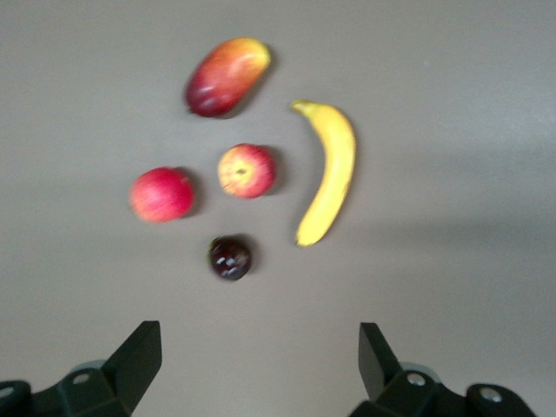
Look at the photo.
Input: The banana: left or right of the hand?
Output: right
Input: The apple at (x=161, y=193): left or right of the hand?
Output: left
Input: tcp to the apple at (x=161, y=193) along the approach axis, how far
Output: around 27.1 centimetres
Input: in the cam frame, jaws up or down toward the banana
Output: up
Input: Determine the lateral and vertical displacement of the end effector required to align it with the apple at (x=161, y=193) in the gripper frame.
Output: left: 14.3 centimetres and up: 6.3 centimetres
